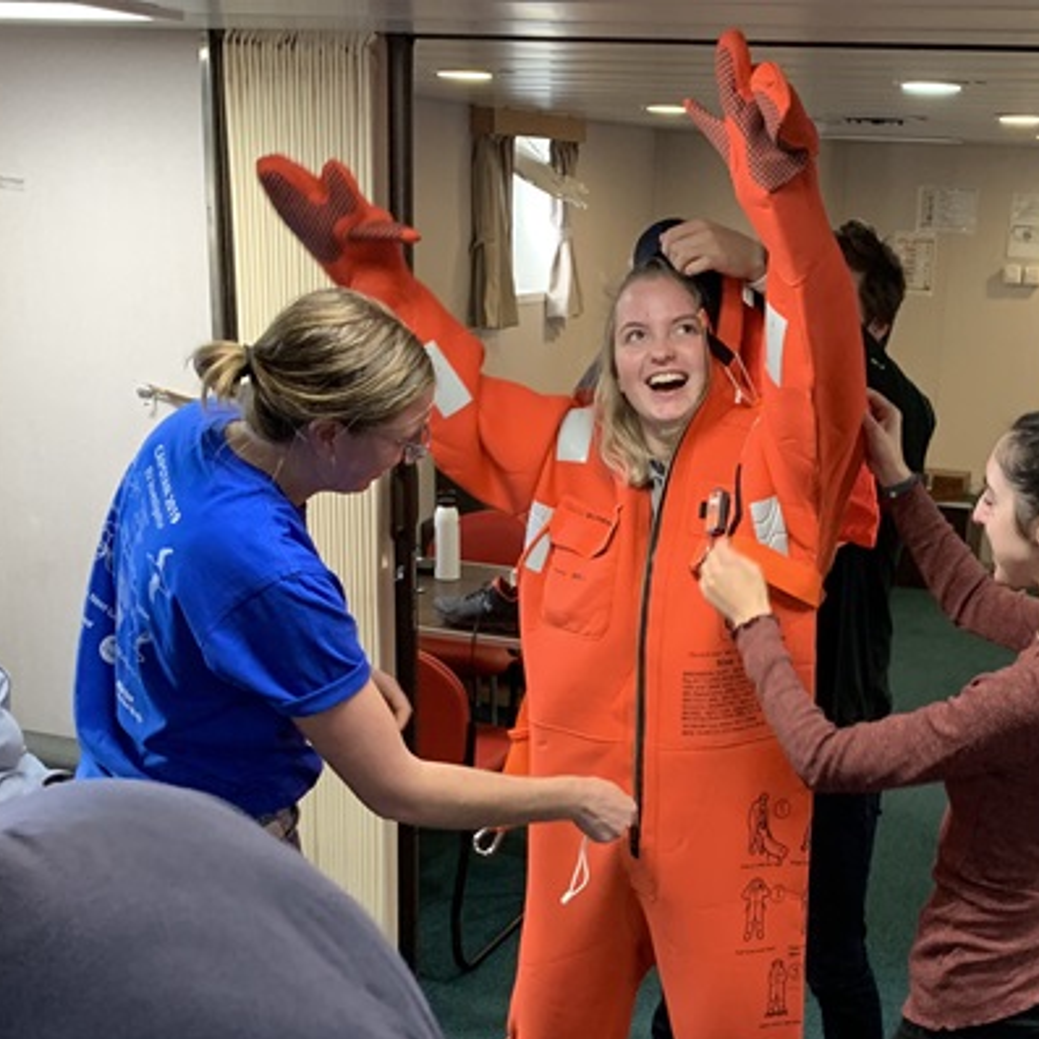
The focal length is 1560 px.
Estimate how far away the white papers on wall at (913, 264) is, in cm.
706.2
